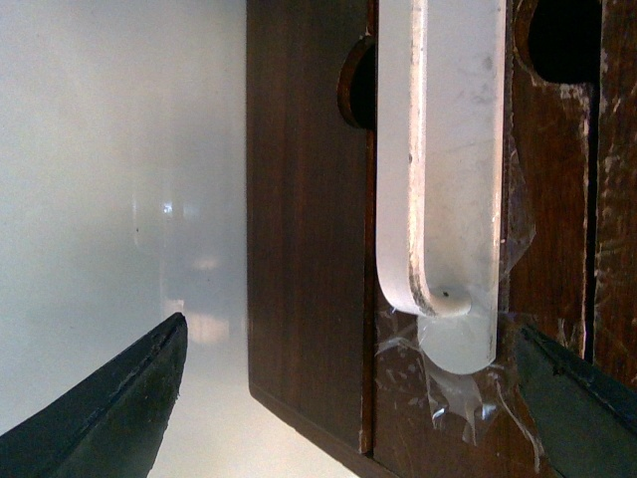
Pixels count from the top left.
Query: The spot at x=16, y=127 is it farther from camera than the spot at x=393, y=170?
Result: Yes
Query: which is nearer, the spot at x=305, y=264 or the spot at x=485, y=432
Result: spot at x=485, y=432
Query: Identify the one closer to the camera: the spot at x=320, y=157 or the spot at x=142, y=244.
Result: spot at x=320, y=157
